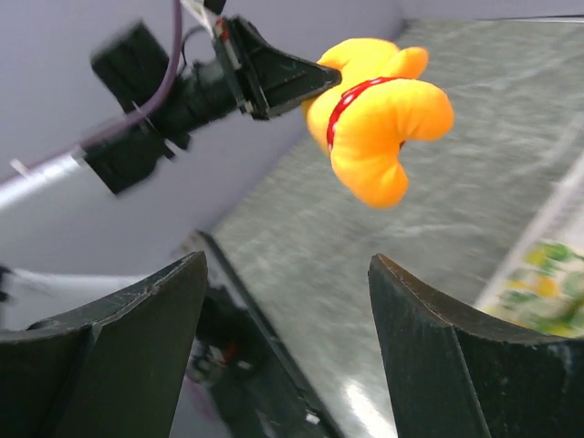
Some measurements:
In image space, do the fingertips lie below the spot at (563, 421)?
No.
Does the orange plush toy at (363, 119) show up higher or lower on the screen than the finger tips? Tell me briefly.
The orange plush toy at (363, 119) is higher in the image.
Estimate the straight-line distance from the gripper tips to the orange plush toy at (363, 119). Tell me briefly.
The distance separating the orange plush toy at (363, 119) from the fingertips is 14.6 centimeters.
